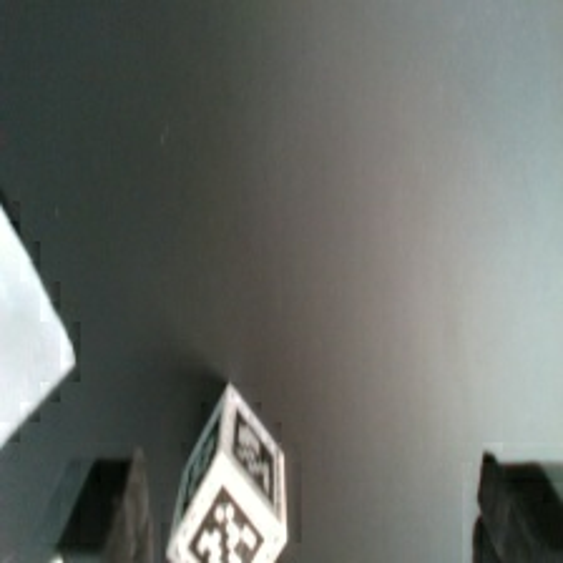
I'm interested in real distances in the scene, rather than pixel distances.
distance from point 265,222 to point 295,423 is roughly 51 millimeters
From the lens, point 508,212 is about 156 millimeters away.
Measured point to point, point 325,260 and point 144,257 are 70 millimeters apart.
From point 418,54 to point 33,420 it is 172 millimeters.
